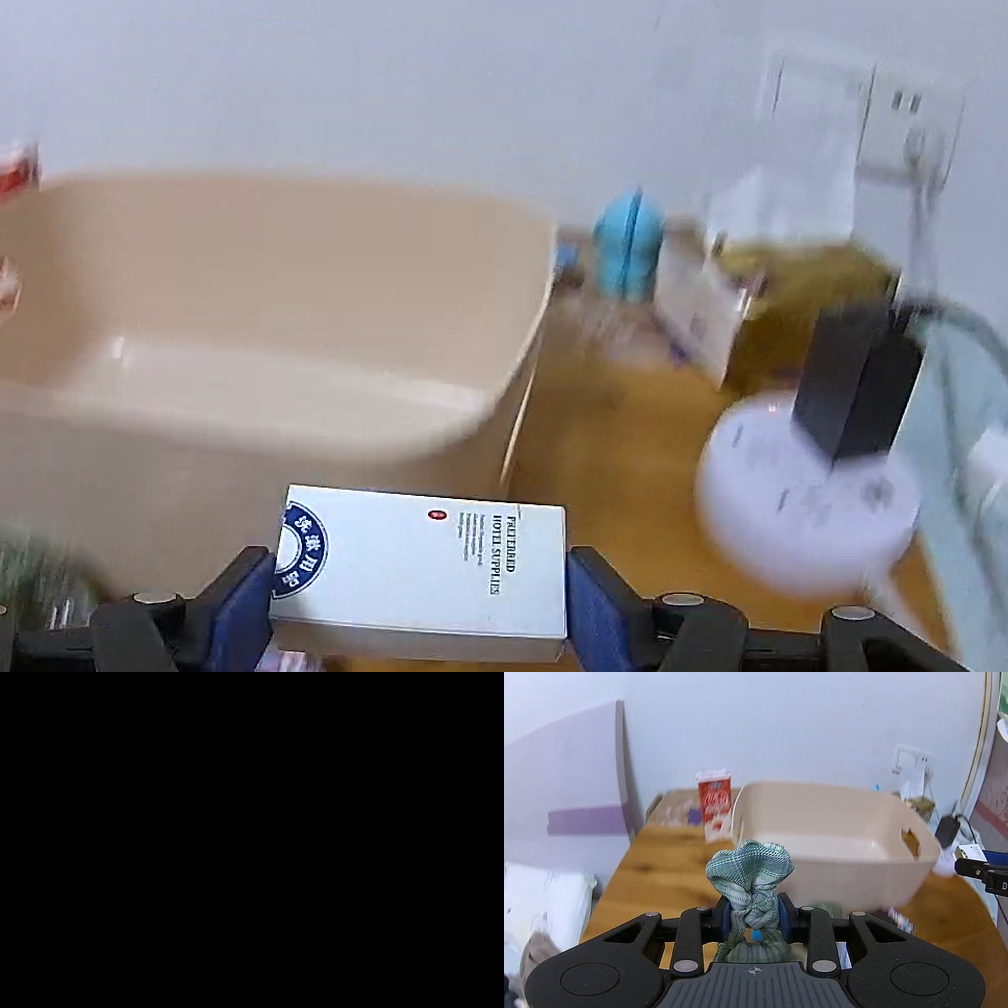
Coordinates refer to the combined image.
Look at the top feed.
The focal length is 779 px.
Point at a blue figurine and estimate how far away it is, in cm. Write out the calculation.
Location: (632, 247)
Edge pixels: (615, 300), (636, 190)
Size in the image = sqrt((636 - 615)^2 + (300 - 190)^2) = 112 px
Actual size: about 7.8 cm
Depth = focal length * actual size / size in the image = 779 * 7.8 / 112 = 54.3 cm
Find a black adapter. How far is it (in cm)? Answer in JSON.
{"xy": [855, 383], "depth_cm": 30.4}
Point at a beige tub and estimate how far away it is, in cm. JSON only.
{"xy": [211, 328], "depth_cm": 44.5}
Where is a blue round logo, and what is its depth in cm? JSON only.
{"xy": [310, 546], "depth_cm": 13.4}
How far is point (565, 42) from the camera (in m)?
0.543
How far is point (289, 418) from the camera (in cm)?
40.8
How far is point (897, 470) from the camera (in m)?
0.326
